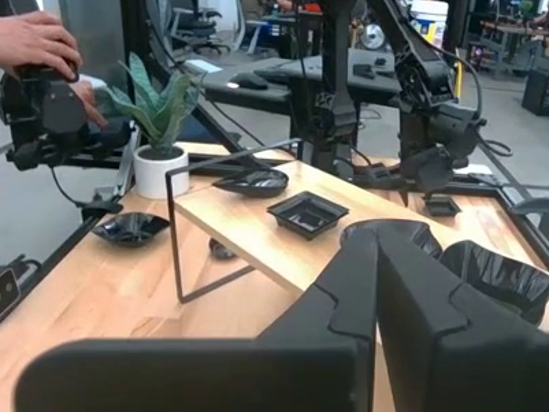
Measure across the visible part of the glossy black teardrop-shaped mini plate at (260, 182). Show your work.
Physical span ≈ 8.2 cm
Opposite edges: (214, 184), (286, 184)
Span in the image = 286 - 214 = 72 px
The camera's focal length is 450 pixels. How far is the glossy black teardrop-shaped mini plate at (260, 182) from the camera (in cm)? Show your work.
Distance = focal length · physical span / span in the image = 450 · 8.2 / 72 = 51.2 cm
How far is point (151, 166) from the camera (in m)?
0.772
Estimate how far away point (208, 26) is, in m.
5.319
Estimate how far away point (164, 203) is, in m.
0.777
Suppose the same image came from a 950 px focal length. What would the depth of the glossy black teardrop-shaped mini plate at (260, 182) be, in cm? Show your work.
Distance = focal length · physical span / span in the image = 950 · 8.2 / 72 = 108.2 cm
